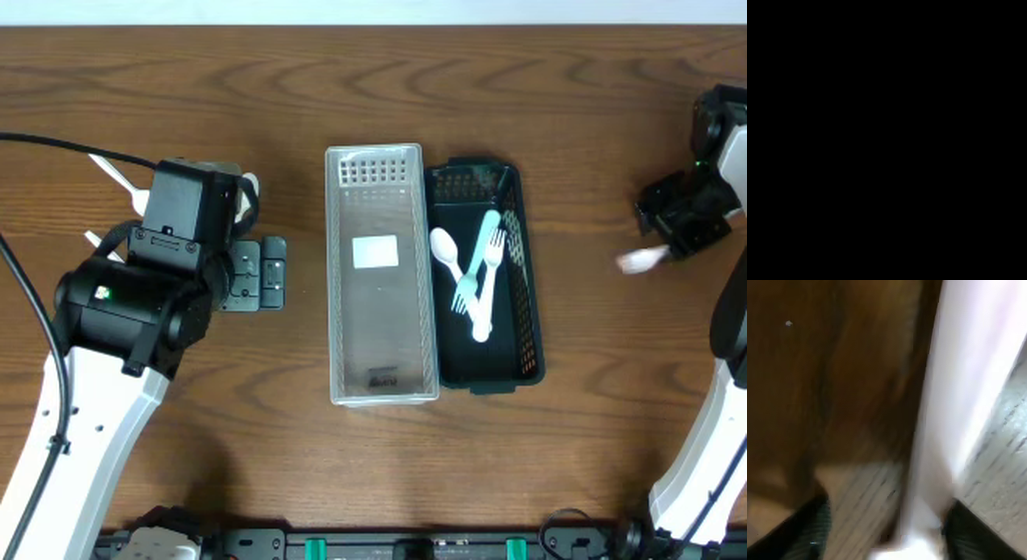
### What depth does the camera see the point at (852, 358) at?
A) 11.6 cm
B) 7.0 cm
B

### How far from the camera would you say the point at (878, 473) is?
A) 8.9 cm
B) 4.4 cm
A

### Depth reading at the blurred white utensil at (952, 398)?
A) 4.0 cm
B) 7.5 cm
B

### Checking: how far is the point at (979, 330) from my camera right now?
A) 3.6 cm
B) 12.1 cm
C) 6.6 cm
C

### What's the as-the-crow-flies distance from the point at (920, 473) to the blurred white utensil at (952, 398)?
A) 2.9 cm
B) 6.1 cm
A

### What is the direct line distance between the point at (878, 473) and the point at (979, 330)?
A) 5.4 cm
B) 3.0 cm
A

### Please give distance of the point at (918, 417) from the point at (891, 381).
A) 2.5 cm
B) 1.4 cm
B

